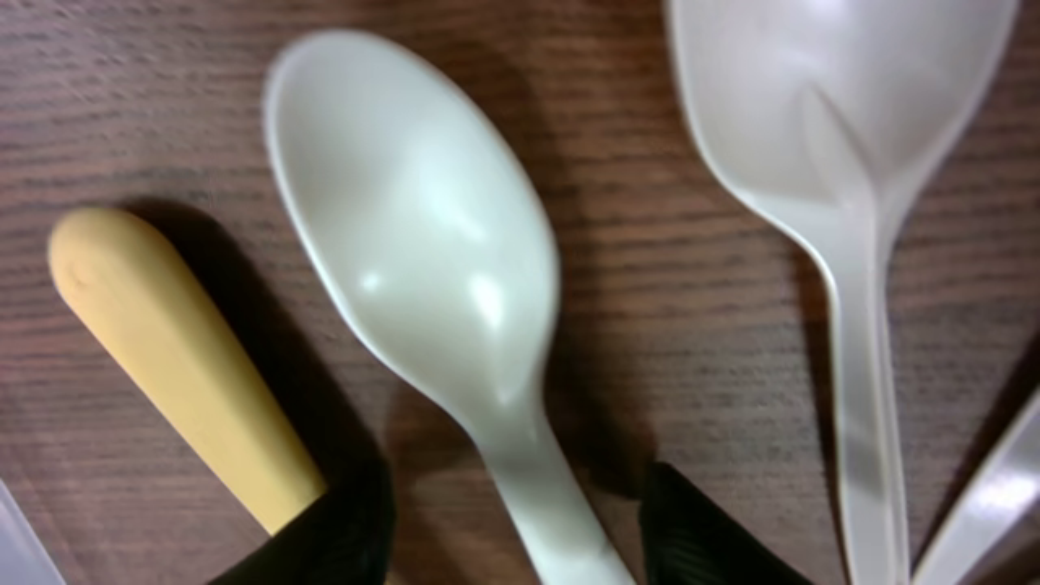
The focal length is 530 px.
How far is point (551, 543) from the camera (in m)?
0.101
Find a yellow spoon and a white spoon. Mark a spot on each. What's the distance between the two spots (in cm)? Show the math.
Yellow spoon: at (179, 358), depth ≈ 8.5 cm
White spoon: at (431, 244), depth ≈ 7.7 cm
Offset in the image plane ≈ 4.6 cm
Depth offset = 8.5 - 7.7 = 0.8 cm
Distance = √(offset in the image plane² + depth offset²) = √(4.6² + 0.8²) = 4.7 cm
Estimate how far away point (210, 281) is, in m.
0.086
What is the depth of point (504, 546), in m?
0.107
